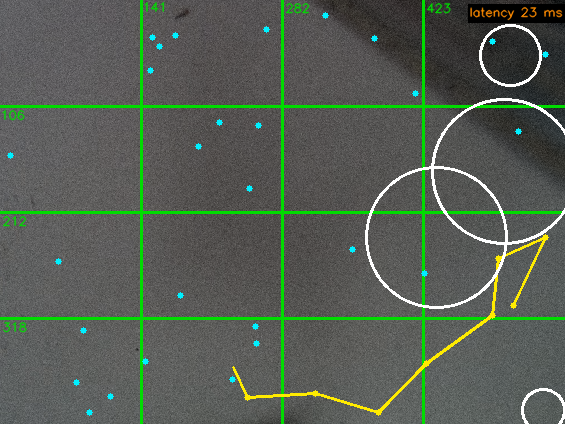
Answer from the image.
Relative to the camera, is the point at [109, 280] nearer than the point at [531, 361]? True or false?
False.
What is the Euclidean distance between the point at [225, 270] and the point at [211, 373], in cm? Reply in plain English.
As the crow flies, the point at [225, 270] to the point at [211, 373] is 4.2 centimeters.
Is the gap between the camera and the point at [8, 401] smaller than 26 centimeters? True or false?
True.
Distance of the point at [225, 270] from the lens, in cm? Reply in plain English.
The distance between the lens and the point at [225, 270] is 16.3 centimeters.
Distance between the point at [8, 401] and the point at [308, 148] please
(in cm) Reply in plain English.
A string stretched from the point at [8, 401] to the point at [308, 148] would measure 18.8 centimeters.
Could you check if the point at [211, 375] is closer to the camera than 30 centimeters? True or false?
True.
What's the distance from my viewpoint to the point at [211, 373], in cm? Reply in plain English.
The camera is separated from the point at [211, 373] by 15.9 centimeters.
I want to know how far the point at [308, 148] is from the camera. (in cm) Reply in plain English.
Seen from the camera, the point at [308, 148] lies at a depth of 16.4 centimeters.
